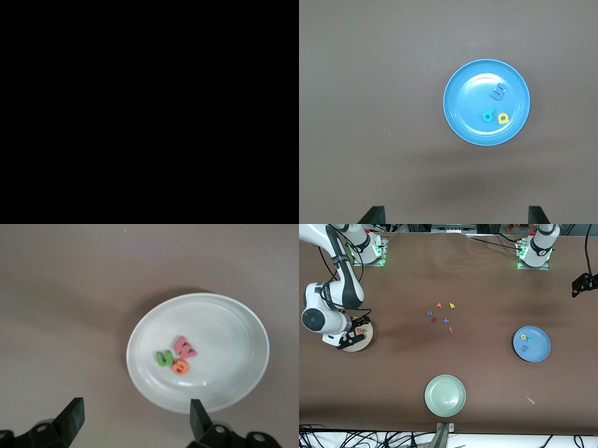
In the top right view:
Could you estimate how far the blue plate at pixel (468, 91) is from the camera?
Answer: 56.5 cm
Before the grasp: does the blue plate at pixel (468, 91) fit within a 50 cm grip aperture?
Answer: yes
